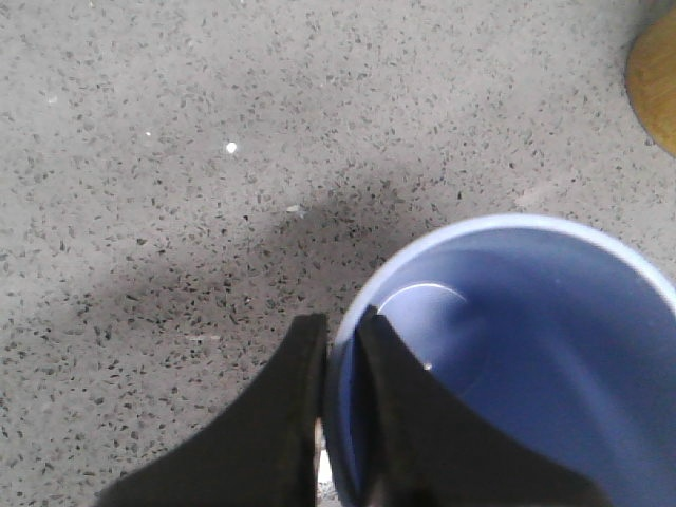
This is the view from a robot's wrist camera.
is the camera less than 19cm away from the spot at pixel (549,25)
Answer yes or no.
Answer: no
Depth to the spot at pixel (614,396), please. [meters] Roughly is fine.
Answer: approx. 0.14m
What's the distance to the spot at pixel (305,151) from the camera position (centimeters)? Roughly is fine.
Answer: approx. 22cm
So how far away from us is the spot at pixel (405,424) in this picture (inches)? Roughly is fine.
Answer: approx. 3in
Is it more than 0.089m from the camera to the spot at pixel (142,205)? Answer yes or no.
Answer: yes
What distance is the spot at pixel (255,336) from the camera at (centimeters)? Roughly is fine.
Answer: approx. 20cm
